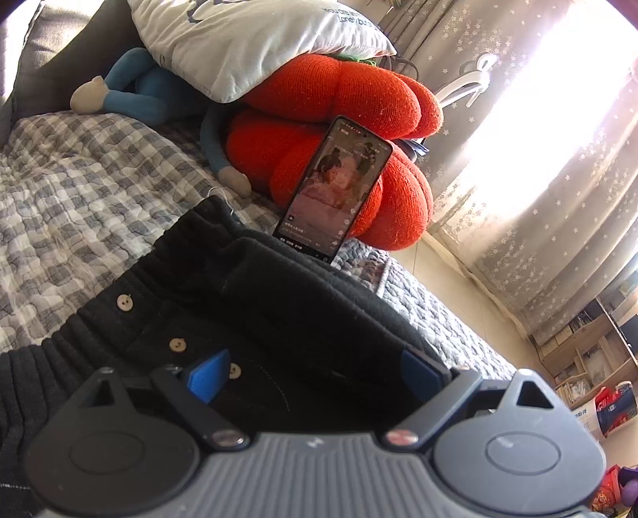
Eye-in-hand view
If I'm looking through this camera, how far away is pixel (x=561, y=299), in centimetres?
Approximately 171.9 centimetres.
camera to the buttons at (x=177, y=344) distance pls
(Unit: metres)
Approximately 0.175 metres.
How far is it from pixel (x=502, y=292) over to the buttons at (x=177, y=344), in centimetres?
Approximately 230.2 centimetres.
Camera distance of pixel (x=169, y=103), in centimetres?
Approximately 35.2 centimetres.
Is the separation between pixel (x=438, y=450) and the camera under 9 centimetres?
Yes.
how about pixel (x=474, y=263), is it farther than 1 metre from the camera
Yes.
